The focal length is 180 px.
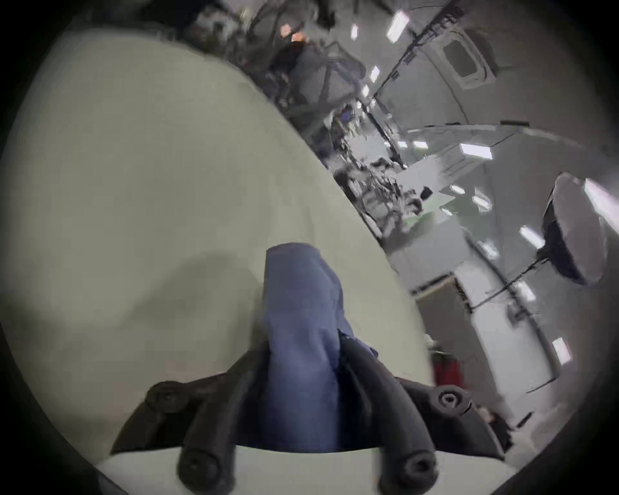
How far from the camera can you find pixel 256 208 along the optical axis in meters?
0.234

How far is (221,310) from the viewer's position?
12.7cm

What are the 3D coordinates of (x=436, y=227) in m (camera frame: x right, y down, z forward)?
(2.301, -0.377, 2.813)

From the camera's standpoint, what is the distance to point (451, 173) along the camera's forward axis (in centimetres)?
450.0

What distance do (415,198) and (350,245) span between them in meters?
2.842

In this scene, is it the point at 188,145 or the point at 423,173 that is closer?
the point at 188,145

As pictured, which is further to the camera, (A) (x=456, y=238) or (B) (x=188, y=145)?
(A) (x=456, y=238)

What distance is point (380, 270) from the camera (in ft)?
2.282

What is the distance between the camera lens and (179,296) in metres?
0.105

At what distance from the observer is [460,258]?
9.126 feet

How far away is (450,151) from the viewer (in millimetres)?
4215

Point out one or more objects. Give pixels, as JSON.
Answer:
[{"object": "blue cloth", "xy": [302, 338]}]

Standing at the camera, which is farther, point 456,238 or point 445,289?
point 456,238

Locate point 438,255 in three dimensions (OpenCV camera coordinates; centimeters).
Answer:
(242.7, 13.2, 291.9)

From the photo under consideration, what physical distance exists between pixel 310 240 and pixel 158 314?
0.852 feet

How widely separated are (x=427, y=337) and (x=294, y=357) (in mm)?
1283

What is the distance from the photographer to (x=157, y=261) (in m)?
0.100

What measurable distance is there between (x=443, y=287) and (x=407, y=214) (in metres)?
1.936
